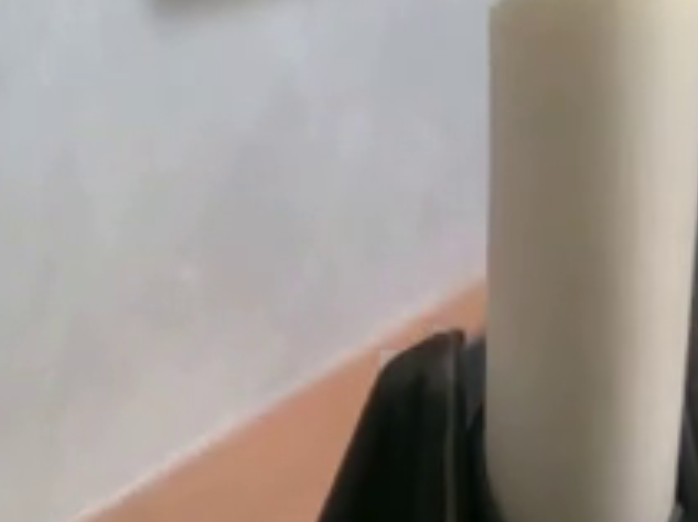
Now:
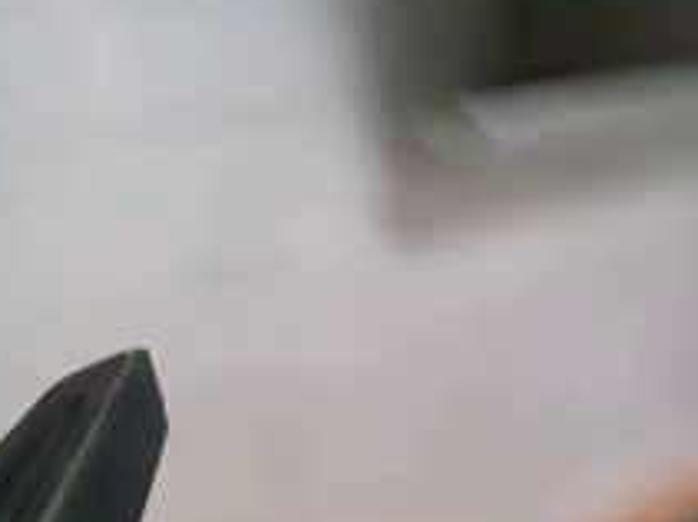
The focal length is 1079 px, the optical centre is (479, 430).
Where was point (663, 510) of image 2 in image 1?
[476, 304]
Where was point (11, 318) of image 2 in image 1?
out of view
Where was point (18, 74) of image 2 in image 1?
out of view
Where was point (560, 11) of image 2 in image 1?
out of view
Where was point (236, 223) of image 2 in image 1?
out of view
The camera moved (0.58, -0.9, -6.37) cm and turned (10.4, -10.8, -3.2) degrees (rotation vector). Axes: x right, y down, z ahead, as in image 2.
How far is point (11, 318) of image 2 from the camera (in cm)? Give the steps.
Same point in image 1: out of view, so can't triangulate
Depth by eye ≈ 59.0 cm
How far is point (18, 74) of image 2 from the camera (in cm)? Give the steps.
Same point in image 1: out of view, so can't triangulate
Depth by eye ≈ 56.3 cm
